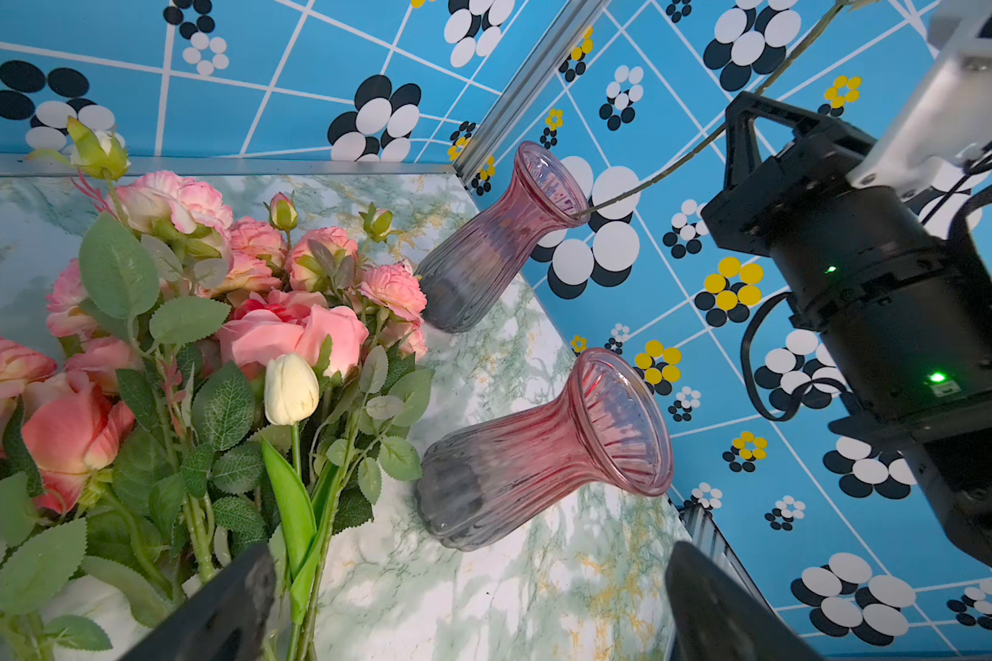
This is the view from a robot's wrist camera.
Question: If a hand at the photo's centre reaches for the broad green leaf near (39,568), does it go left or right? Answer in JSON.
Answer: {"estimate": "left"}

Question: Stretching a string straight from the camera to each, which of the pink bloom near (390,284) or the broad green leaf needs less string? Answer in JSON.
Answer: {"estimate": "the broad green leaf"}

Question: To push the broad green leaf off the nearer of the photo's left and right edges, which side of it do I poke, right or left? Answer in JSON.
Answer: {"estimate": "right"}

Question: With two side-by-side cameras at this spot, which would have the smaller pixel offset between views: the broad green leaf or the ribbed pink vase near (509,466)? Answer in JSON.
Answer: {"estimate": "the ribbed pink vase"}

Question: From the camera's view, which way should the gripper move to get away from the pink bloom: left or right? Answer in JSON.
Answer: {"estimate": "right"}

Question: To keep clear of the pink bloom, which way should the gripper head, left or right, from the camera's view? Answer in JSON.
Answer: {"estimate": "right"}

